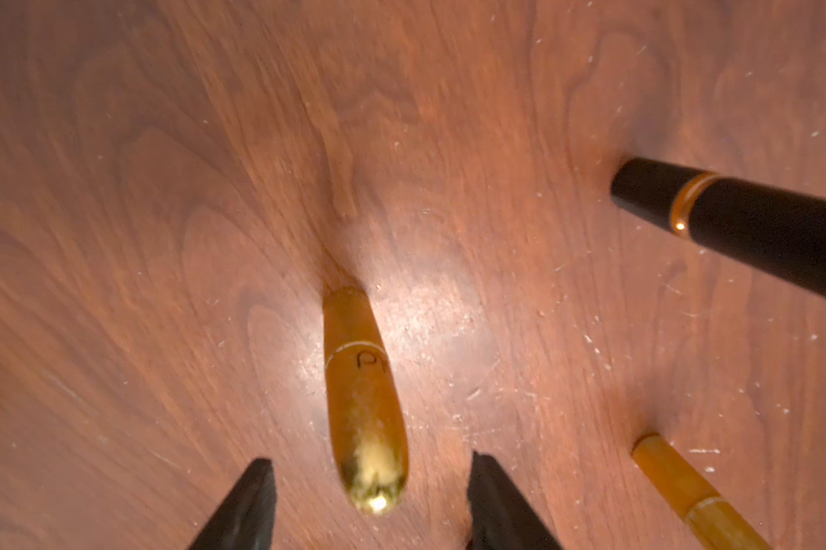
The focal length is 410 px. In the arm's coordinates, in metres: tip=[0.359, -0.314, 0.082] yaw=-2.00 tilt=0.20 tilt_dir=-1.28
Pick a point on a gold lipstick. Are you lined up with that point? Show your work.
Gold lipstick: pixel (363, 401)
Where the gripper would land: (377, 470)
Gap right in the picture ≈ -0.002 m
Gap up in the picture ≈ 0.010 m
Picture right, in the arm's axes = (cos(yaw), sin(yaw)) = (cos(-2.00), sin(-2.00)) = (-0.416, -0.909)
Picture up, in the arm's axes = (-sin(yaw), cos(yaw)) = (0.909, -0.416)
Move = gap right · picture right + gap up · picture up = -0.002 · (-0.416, -0.909) + 0.010 · (0.909, -0.416) = (0.010, -0.002) m
Target = tip + move = (0.359, -0.314) + (0.010, -0.002) = (0.369, -0.316) m
Distance to move = √(0.010² + (-0.002)²) = 0.010 m
Lined up (within 0.02 m)? 0.010 < 0.02, so yes
